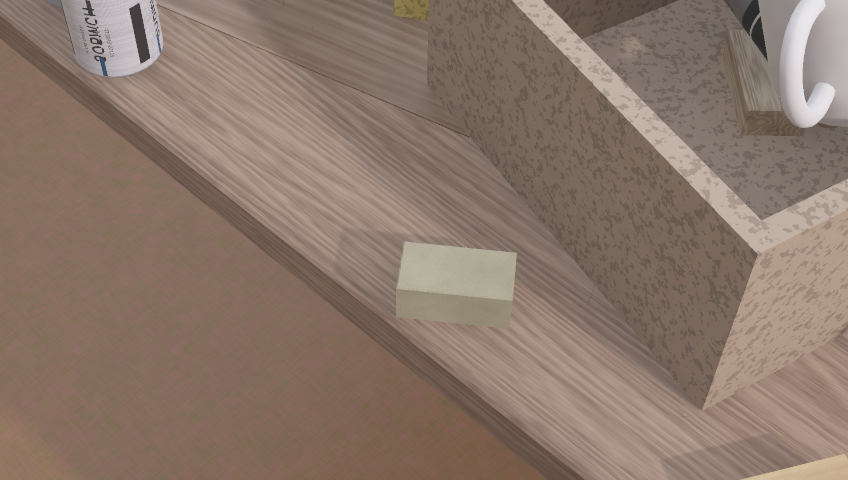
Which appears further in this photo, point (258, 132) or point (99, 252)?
point (99, 252)

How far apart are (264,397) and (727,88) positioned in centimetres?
71.1

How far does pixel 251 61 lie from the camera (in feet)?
2.465

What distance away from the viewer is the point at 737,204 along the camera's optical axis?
1.713ft

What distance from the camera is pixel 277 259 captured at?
68.5 centimetres

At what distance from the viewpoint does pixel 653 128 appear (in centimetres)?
55.0

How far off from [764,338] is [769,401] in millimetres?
45

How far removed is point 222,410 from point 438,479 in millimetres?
237

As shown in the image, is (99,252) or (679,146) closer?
(679,146)

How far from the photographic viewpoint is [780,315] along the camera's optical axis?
1.853ft

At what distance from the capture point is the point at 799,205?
0.522 metres

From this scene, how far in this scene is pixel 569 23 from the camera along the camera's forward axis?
2.450ft

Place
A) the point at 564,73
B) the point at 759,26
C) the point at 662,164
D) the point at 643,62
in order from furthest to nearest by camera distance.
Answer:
the point at 643,62 > the point at 759,26 > the point at 564,73 > the point at 662,164

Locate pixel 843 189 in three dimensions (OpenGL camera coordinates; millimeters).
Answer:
(179, 22, -529)

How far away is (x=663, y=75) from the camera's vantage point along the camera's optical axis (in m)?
0.744

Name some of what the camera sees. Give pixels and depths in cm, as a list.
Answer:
- block [753,89]: 70.6 cm

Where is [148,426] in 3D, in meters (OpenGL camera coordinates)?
(-0.284, -0.192, -1.278)

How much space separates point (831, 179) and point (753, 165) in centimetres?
4.3
